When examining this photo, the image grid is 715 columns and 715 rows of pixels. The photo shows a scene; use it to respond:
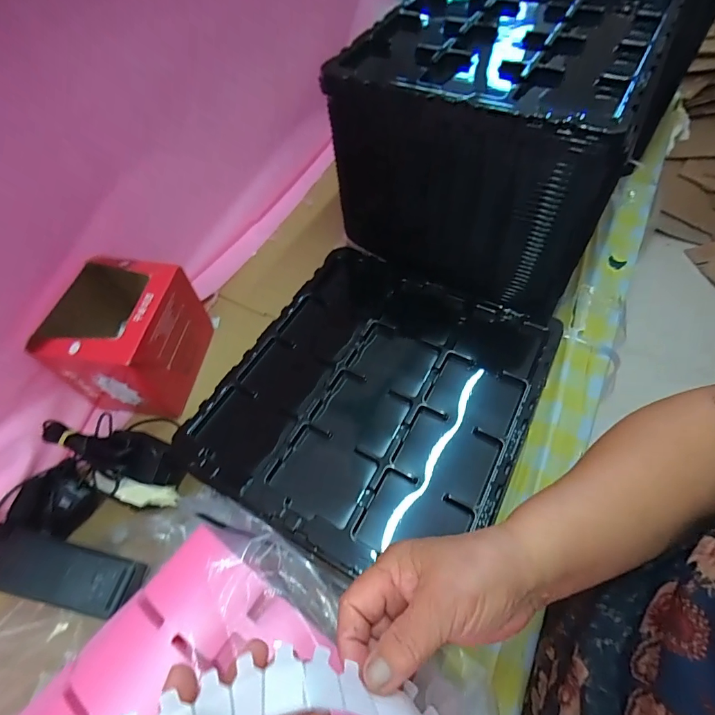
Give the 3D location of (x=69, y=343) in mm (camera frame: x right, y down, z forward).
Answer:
(-316, -16, 446)

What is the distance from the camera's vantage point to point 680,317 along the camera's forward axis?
1456 millimetres

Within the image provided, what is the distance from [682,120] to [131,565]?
4.038ft

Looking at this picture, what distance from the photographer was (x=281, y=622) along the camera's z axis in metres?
0.36

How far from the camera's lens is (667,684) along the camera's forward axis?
197 millimetres

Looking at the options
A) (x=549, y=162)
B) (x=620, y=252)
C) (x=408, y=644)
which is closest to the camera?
(x=408, y=644)

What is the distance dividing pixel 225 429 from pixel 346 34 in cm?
89.5

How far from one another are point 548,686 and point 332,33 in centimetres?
110.6

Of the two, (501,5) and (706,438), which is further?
(501,5)

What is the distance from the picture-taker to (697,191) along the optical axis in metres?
1.56

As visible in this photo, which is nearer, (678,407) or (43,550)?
(678,407)

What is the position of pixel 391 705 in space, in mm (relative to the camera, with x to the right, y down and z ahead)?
(18, 180, 210)

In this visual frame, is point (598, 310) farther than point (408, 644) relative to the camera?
Yes

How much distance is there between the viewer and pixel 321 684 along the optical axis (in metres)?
0.20

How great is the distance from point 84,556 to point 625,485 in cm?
48.4

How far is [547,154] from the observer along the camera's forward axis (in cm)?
39.8

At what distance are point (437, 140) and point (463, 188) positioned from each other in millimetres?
79

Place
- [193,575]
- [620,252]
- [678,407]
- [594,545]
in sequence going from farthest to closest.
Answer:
[620,252] → [193,575] → [678,407] → [594,545]

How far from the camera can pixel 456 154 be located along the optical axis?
1.542ft

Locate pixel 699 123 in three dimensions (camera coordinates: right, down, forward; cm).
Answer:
(131.4, -89.9, 156.0)

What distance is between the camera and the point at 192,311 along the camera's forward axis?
55.2 centimetres

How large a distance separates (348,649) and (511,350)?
1.451 ft

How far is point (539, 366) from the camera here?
1.573 feet
